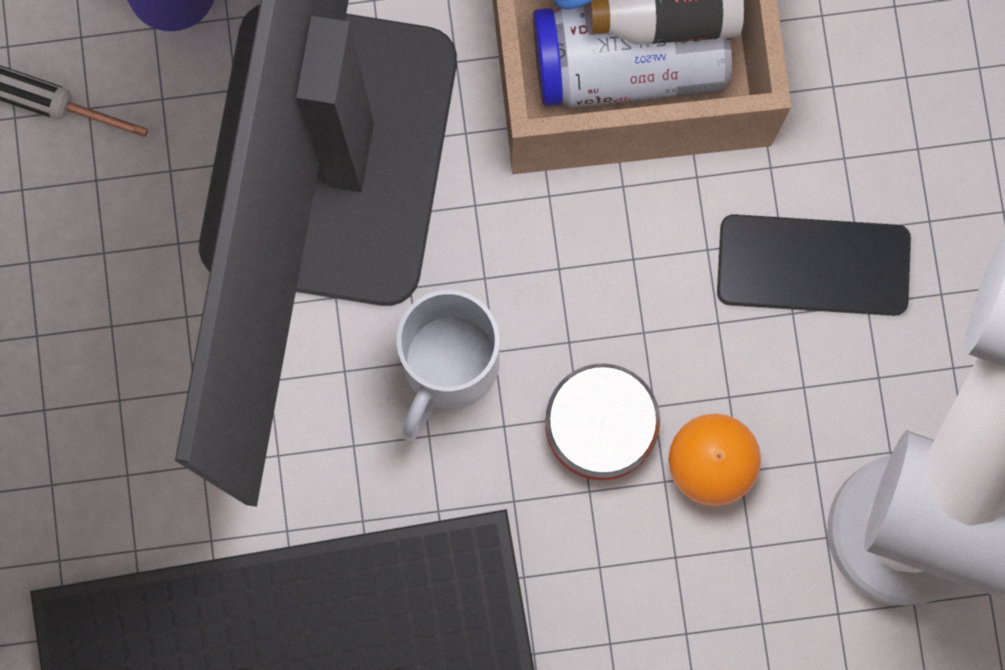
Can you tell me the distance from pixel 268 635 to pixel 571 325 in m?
0.32

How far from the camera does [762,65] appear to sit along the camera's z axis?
1.62 meters

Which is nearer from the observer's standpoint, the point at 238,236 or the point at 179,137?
the point at 238,236

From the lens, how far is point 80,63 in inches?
67.75

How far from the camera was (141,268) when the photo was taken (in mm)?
1697

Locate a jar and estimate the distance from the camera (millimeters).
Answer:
(620, 64), 1641 millimeters

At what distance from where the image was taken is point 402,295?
5.523 ft

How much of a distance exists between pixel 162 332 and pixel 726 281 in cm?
42.8

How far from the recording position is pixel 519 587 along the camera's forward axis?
1648mm

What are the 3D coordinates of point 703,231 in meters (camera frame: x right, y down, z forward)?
(0.153, -0.079, 1.701)

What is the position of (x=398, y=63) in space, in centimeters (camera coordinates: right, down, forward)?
(-8.0, -20.8, 171.0)

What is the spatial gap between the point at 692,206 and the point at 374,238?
0.798ft

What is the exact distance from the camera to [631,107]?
1712mm

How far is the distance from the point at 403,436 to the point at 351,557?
10.7cm

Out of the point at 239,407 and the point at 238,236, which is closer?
the point at 238,236

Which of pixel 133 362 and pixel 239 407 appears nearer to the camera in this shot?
pixel 239 407

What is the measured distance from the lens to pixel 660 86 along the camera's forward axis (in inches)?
65.18

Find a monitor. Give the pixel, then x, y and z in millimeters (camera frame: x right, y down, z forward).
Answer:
(274,198), at (-145, -87, 1414)

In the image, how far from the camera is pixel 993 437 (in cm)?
137.5
